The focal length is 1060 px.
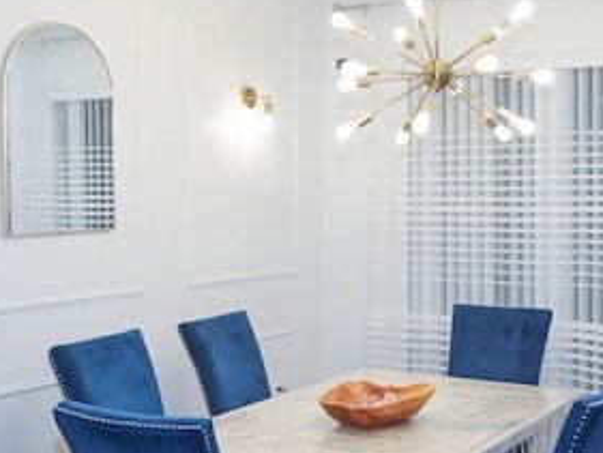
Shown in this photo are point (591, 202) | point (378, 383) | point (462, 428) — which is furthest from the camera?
point (591, 202)

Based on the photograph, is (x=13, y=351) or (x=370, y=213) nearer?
(x=13, y=351)

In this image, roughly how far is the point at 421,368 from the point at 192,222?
1.48m

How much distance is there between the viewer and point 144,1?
451 centimetres

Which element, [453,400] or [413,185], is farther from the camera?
[413,185]

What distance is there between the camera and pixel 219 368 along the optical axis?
409 centimetres

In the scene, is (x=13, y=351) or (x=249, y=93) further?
(x=249, y=93)

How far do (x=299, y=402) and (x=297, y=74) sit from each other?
2298 mm

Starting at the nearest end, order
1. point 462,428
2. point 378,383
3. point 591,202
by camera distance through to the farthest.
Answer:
point 462,428 < point 378,383 < point 591,202

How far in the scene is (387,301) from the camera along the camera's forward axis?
18.1ft

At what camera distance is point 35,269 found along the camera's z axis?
13.1ft

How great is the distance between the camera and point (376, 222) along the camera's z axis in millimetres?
5521

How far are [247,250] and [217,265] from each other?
0.84ft

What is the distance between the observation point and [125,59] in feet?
14.5

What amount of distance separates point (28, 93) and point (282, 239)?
1778mm

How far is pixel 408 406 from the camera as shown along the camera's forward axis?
3289 millimetres

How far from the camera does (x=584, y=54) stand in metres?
4.97

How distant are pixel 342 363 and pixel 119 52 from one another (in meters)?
2.16

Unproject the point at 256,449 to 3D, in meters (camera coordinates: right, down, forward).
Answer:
(-0.13, 0.64, 3.01)

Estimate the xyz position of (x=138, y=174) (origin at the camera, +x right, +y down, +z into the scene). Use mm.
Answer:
(-673, -210, 4483)

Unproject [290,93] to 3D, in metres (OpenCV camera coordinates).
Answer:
(-0.05, -0.67, 5.47)

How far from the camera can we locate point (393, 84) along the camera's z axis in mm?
5473

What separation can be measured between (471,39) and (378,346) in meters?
1.63
